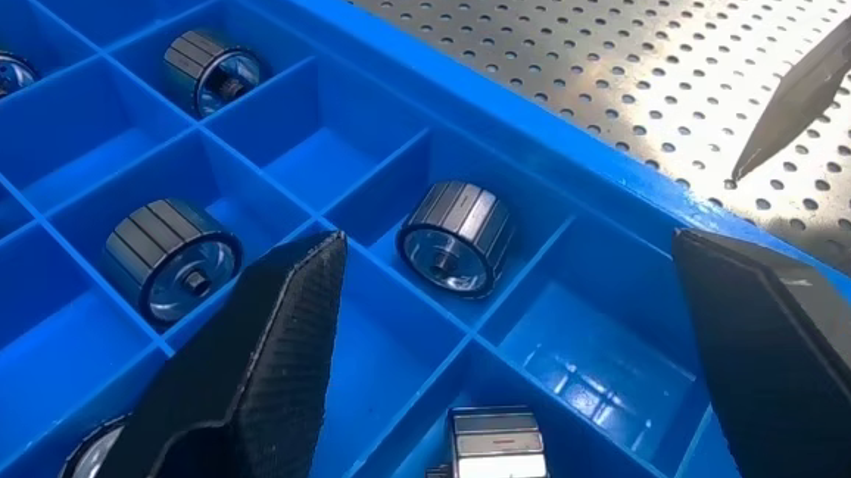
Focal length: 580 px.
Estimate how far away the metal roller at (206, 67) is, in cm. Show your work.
Actual size ≈ 3.2 cm
Opposite edges: (169, 90), (241, 47)
Size in pixels = √((241 − 169)² + (90 − 47)²) = 84 px
Distance from the camera = focal length × actual size / size in pixels = 580 × 3.2 / 84 = 22.1 cm
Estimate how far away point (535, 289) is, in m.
0.182
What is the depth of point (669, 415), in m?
0.169
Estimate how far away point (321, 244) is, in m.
0.096
